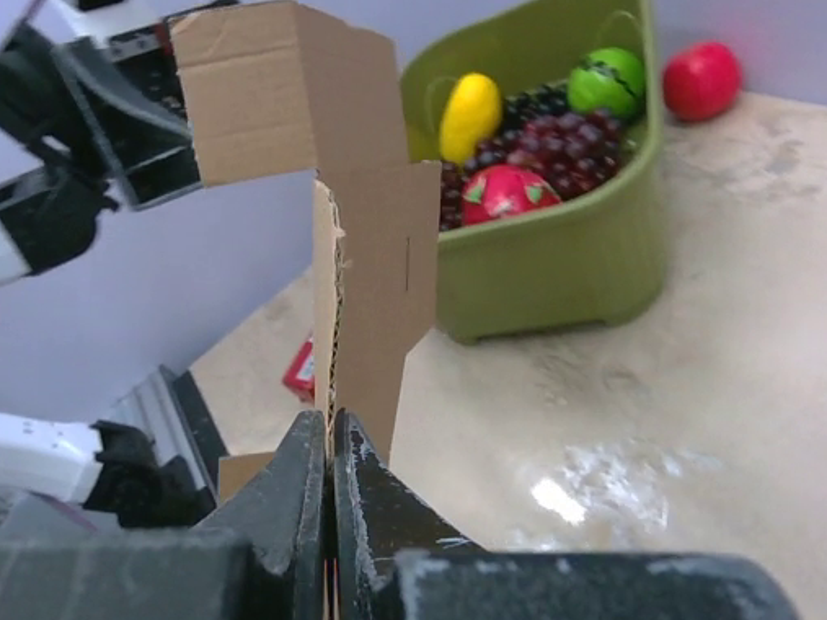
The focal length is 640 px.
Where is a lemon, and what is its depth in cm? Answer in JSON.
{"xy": [472, 118], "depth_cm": 75.2}
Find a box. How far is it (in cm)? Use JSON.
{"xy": [579, 263], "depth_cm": 51.9}
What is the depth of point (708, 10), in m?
0.671
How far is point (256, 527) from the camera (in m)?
0.079
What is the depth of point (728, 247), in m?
0.581
